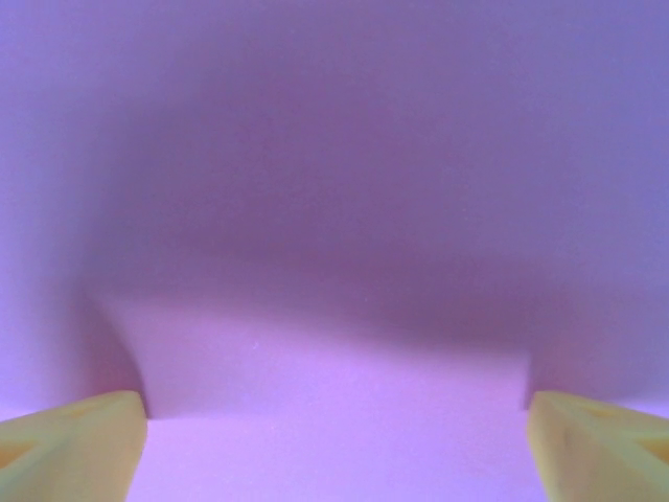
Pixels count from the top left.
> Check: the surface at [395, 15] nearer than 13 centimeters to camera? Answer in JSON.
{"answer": true}
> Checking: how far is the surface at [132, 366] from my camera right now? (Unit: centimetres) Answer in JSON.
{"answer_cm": 8.9}
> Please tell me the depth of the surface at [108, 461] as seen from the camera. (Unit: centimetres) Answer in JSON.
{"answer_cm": 7.9}
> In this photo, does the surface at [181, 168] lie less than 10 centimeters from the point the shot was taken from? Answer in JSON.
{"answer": true}
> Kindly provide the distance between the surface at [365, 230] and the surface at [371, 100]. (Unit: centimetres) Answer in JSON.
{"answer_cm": 2.3}
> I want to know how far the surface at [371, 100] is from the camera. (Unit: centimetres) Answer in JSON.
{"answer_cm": 6.9}
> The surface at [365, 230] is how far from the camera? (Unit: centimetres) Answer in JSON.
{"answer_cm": 7.8}
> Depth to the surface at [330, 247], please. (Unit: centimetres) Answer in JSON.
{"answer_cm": 7.9}
